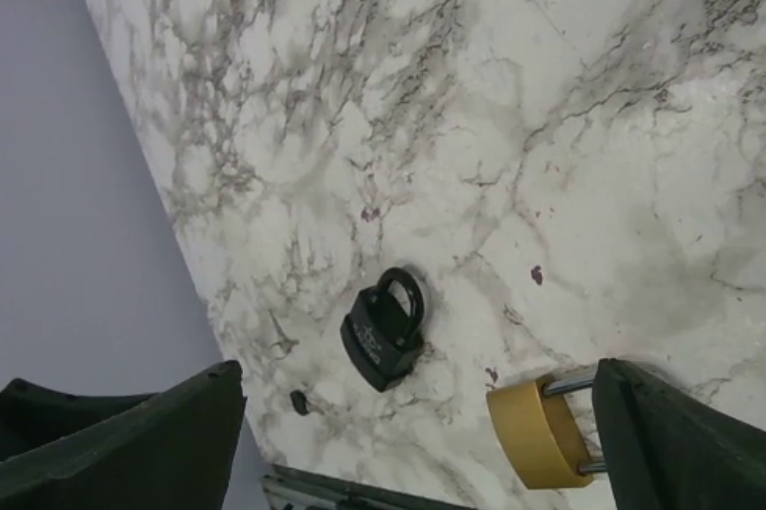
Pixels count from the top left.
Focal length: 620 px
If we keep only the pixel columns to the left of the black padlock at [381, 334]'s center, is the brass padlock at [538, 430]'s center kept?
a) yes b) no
b)
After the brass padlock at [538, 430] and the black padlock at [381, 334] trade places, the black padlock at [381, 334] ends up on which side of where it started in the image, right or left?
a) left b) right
b)
